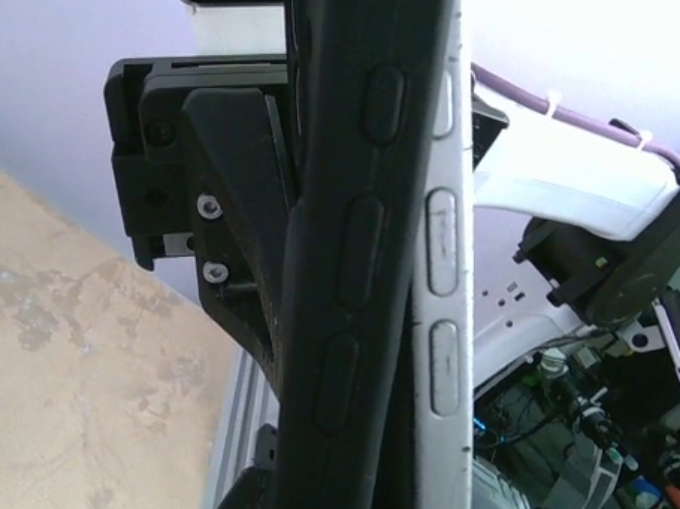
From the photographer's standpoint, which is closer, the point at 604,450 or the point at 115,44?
the point at 115,44

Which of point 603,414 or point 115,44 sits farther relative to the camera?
point 603,414

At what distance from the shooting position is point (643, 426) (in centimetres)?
179.5

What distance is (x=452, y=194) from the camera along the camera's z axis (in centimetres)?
6.6

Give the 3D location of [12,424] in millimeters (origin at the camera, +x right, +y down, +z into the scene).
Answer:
(-253, 131, 424)

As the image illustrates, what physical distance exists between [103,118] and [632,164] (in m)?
0.583

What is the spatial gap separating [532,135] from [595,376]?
60.63 inches

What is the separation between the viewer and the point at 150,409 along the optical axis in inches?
21.37

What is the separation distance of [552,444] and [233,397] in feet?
10.340

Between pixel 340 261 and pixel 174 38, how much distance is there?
688 millimetres

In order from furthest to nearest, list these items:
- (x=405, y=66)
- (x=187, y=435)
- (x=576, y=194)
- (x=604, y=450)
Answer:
(x=604, y=450), (x=187, y=435), (x=576, y=194), (x=405, y=66)

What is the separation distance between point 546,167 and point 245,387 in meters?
0.465

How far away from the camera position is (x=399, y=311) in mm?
60

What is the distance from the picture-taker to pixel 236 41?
0.149m

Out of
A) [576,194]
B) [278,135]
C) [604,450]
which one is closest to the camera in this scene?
[278,135]

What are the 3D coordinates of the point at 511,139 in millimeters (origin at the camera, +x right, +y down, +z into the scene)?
(87, -58, 309)

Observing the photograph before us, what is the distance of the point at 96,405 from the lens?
0.498m

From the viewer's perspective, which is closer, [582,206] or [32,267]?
[582,206]

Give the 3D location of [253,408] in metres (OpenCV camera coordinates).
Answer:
(-0.101, 0.179, 0.666)

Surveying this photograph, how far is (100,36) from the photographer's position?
664 millimetres

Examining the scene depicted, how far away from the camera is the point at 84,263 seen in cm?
63.6

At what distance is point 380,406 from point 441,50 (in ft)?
0.117

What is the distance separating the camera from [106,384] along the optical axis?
527 mm
